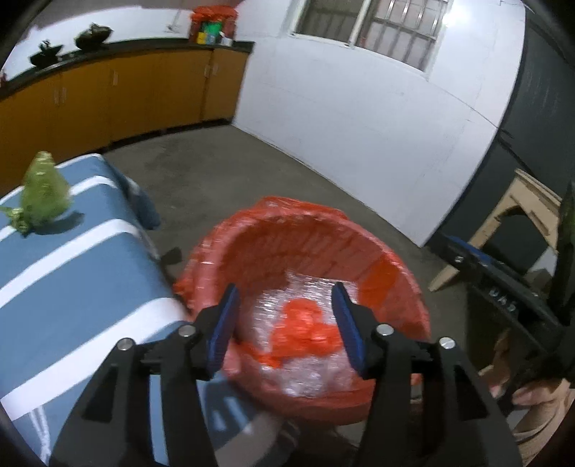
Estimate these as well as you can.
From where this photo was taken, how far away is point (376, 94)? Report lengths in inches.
40.9 in

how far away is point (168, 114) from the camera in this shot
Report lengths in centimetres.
133.7 cm

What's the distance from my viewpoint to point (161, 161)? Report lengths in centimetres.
119.0 cm

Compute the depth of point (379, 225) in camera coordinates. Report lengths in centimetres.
129.5 cm

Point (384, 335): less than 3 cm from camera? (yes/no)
no

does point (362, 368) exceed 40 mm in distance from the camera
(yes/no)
yes

